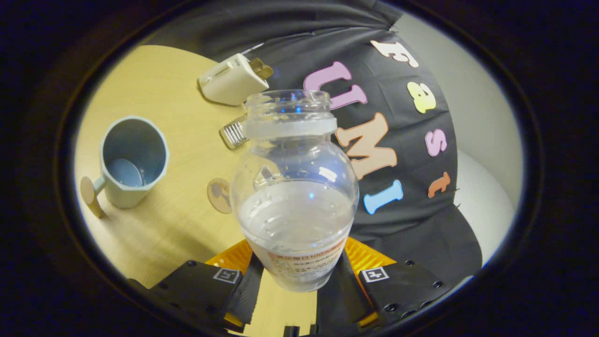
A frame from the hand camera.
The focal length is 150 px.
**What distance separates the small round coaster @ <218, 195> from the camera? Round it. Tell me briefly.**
Close to 27 centimetres.

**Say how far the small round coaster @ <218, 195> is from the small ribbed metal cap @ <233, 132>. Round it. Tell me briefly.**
The distance is about 20 centimetres.

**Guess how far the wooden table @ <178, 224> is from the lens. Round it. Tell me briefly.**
The camera is 14 centimetres from the wooden table @ <178, 224>.

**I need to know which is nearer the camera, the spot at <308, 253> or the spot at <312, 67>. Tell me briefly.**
The spot at <308, 253> is in front.

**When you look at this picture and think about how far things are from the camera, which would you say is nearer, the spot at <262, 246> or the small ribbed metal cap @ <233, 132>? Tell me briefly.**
The spot at <262, 246>.

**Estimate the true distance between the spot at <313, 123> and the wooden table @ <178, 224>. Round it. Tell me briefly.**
It comes to 22 centimetres.

